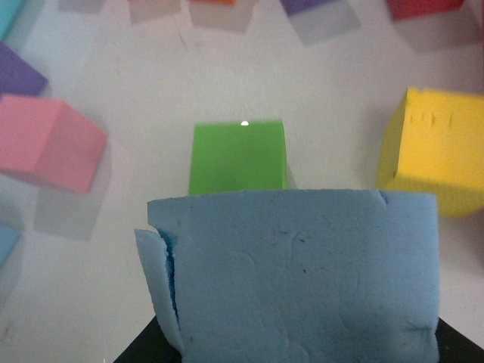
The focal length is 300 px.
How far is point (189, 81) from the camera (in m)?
0.302
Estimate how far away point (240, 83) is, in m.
0.293
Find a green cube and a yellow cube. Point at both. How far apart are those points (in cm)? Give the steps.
Green cube: at (238, 159), depth ≈ 19.7 cm
Yellow cube: at (435, 150), depth ≈ 17.7 cm
Offset in the image plane ≈ 11.7 cm
Depth offset = 19.7 − 17.7 = 2.0 cm
Total distance = √(offset in the image plane² + depth offset²) = √(11.7² + 2.0²) = 11.9 cm
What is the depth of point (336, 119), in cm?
26.4
